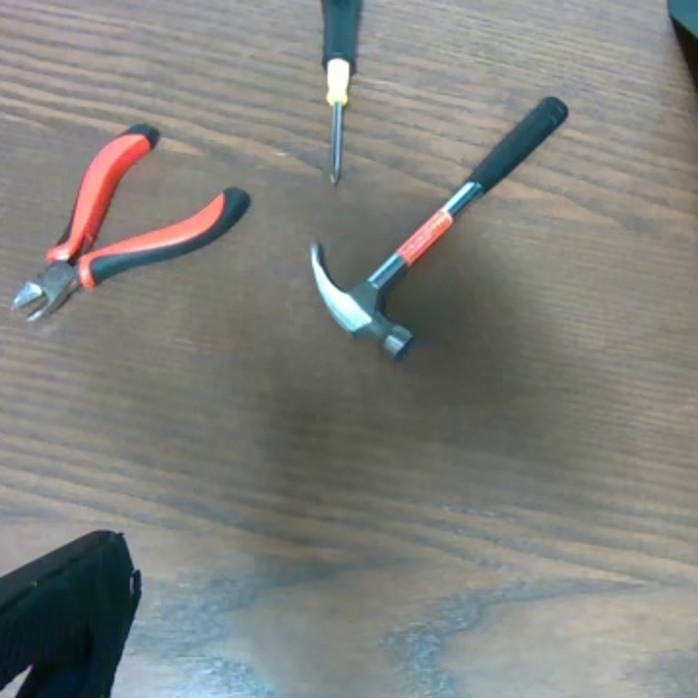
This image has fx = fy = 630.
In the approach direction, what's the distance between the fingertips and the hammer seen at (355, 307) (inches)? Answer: approx. 7.7 in
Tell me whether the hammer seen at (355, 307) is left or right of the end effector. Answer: left
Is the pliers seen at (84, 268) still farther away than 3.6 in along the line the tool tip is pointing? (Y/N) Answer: Y
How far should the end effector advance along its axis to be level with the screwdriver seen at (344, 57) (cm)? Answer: approx. 30.7 cm
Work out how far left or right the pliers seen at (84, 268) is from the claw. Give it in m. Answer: left 0.159 m
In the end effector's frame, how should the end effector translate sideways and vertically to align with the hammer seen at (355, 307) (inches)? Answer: left 1.6 in / down 1.5 in
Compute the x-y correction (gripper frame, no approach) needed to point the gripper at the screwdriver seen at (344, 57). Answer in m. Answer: left 0.055 m / up 0.065 m
